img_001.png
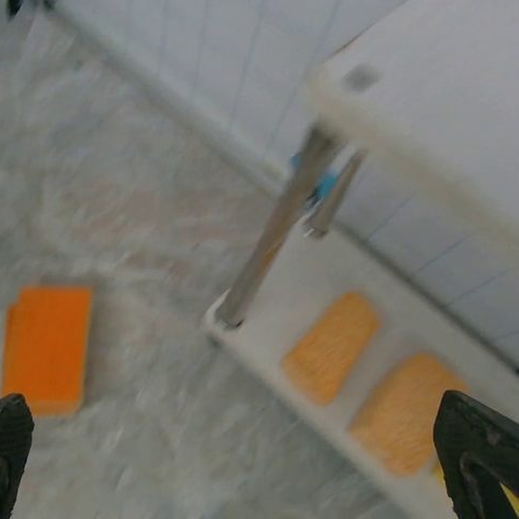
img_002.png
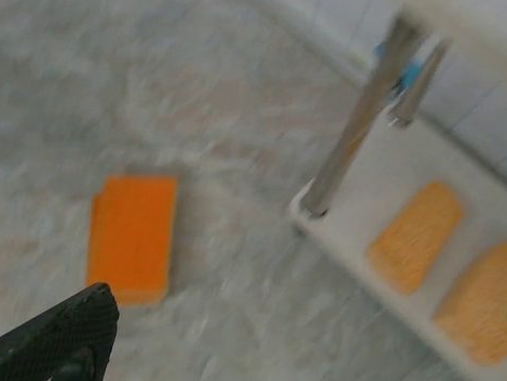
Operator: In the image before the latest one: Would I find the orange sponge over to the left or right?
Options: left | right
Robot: left
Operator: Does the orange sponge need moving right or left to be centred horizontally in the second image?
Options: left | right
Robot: right
